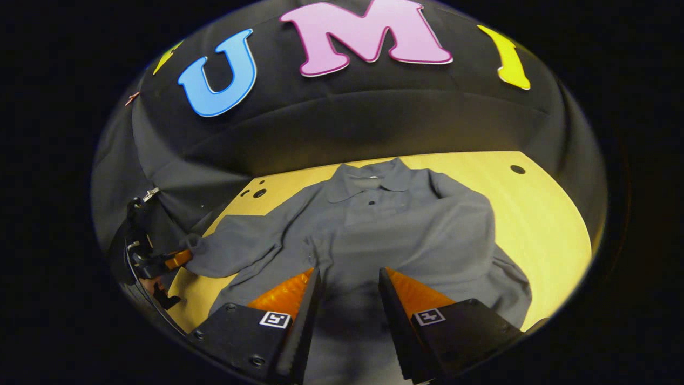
Given 210 millimeters, is the spot at pixel (333,242) nearer the camera than that?
(A) No (B) Yes
A
Is the spot at pixel (403,240) nearer to the point the photo was taken from than the spot at pixel (311,215)?
(A) No (B) Yes
B
closer one? the spot at pixel (368,312) / the spot at pixel (255,237)
(A) the spot at pixel (255,237) (B) the spot at pixel (368,312)
B
The spot at pixel (312,117): how much farther than the spot at pixel (373,232)?
(A) 132 millimeters (B) 90 millimeters
A
How far from the spot at pixel (255,237) is the spot at pixel (368,312)?
(A) 283 millimeters (B) 140 millimeters (C) 199 millimeters (D) 404 millimeters
A
